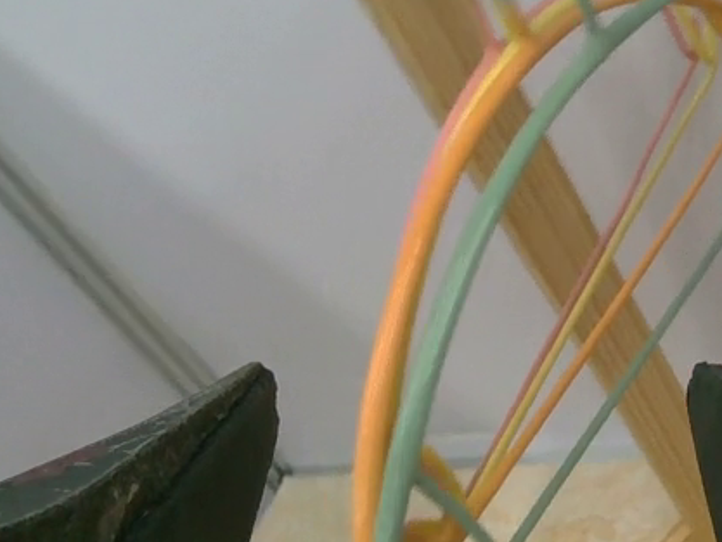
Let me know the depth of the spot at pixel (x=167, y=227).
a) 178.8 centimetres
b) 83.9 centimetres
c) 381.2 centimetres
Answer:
b
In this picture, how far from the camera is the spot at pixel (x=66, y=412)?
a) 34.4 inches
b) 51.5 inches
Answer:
a
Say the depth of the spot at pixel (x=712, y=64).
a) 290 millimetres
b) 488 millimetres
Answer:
b
